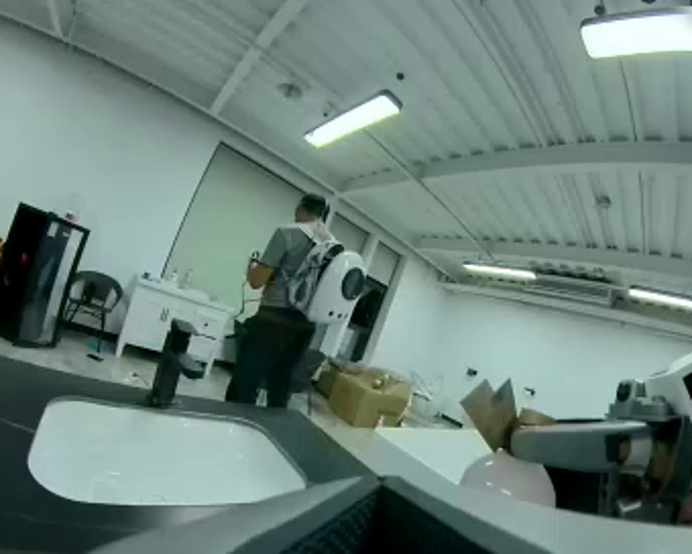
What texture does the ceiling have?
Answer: The ceiling has a ribbed texture with long parallel ridges.
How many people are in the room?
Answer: One person.
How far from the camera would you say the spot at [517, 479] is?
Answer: 0.17 metres
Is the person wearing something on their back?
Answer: Yes, they are.
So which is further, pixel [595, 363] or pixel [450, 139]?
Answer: Pixel [595, 363]
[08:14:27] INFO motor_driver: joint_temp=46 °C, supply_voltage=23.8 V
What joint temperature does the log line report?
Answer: The log line reports a joint temperature of 46 °C.
